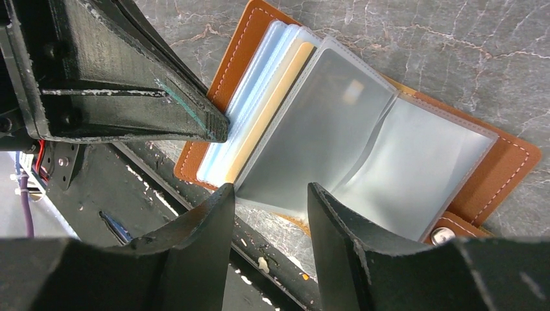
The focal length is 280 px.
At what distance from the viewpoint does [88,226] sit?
0.973 ft

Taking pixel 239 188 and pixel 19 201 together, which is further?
pixel 19 201

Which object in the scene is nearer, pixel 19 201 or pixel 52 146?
pixel 52 146

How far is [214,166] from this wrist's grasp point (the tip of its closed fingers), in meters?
0.034

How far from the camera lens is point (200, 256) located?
0.076m

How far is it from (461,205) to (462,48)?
0.256 ft

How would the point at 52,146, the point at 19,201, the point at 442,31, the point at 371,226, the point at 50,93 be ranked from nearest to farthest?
the point at 371,226, the point at 50,93, the point at 442,31, the point at 52,146, the point at 19,201

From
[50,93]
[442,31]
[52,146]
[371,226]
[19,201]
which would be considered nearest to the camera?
[371,226]

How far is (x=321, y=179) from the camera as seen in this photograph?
0.157 m

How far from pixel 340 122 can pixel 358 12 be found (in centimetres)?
6.9

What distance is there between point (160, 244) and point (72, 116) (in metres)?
0.102

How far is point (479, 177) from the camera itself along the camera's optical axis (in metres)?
0.135

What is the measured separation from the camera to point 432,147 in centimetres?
14.2

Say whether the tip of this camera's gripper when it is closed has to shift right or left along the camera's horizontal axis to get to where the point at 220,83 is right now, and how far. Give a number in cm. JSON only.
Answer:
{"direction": "left", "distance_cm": 2.5}

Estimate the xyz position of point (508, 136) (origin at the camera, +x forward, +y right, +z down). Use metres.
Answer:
(0.128, 0.109, -0.009)

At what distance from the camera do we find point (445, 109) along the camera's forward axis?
14.0 cm

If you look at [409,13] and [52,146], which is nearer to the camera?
[409,13]

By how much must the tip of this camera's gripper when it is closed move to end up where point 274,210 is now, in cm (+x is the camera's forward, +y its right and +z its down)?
(1.1, 0.2, 1.4)

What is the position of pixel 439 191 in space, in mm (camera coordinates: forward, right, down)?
(142, 85, 18)

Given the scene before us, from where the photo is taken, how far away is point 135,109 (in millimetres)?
134

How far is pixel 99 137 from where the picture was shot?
0.436 ft

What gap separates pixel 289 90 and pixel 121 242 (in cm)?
23.3

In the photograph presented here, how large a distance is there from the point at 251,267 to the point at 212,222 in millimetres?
139

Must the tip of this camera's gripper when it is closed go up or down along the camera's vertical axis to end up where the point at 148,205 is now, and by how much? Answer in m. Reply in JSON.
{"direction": "down", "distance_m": 0.028}

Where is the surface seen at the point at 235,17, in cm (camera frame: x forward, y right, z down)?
(20.3, -2.8, -10.1)

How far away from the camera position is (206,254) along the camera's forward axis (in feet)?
0.273

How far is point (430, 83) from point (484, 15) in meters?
0.037
